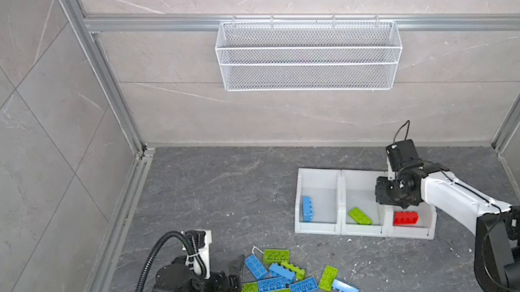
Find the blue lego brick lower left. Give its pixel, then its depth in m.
(266, 285), 0.907 m
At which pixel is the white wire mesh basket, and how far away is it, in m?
(318, 60), 0.958 m
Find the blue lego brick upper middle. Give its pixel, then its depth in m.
(279, 270), 0.921 m
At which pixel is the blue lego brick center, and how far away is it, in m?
(305, 287), 0.908 m
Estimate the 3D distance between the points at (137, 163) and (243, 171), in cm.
37.7
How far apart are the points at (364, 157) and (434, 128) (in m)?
0.249
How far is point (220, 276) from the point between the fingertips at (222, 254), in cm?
11.3
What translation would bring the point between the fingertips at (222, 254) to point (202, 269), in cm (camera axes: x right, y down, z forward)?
-0.7, -0.2, -13.9
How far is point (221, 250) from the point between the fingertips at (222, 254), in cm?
17.2
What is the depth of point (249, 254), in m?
0.969
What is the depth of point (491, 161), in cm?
120.6
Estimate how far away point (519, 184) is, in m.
1.201
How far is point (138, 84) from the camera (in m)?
1.086
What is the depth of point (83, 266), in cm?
97.5
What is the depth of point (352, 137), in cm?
125.0
